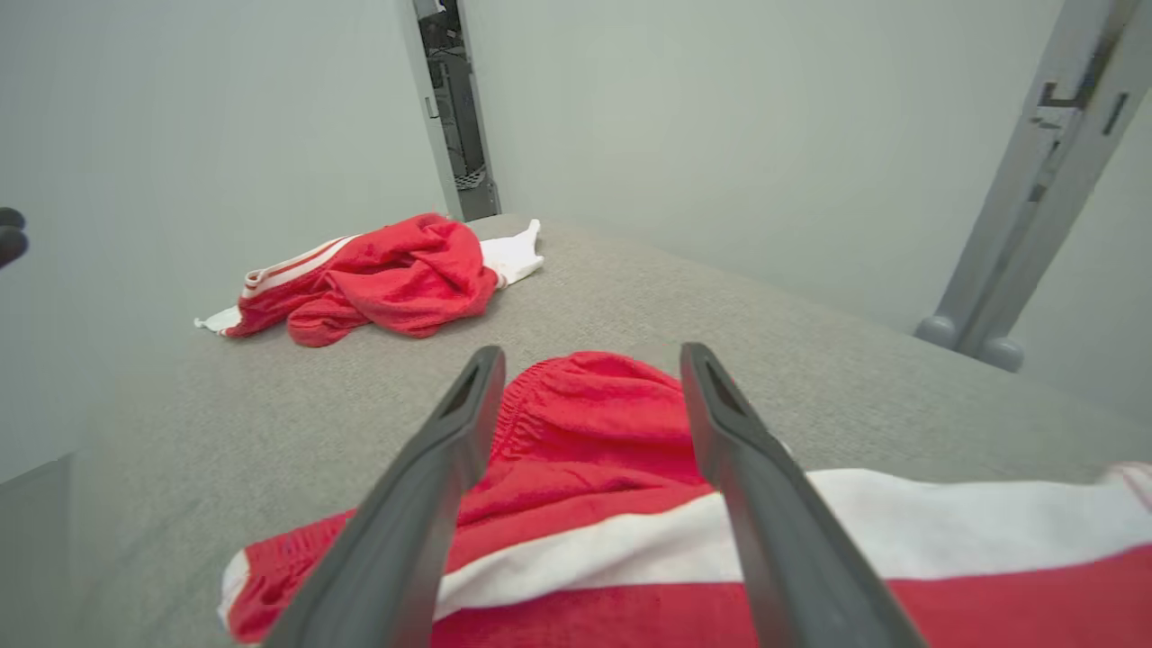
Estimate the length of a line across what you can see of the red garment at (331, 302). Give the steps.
Real size ≈ 23.0 cm
Opposite edges: (222, 334), (482, 258)
Size in pixels = √((482 − 222)² + (334 − 258)²) = 271 px
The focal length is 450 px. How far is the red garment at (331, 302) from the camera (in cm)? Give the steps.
Depth = focal length × real size ÷ size in pixels = 450 × 23.0 ÷ 271 = 38.2 cm
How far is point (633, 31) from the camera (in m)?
0.672
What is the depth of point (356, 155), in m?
0.763
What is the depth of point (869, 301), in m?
0.591
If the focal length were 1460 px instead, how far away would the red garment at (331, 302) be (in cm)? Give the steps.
Depth = focal length × real size ÷ size in pixels = 1460 × 23.0 ÷ 271 = 123.9 cm
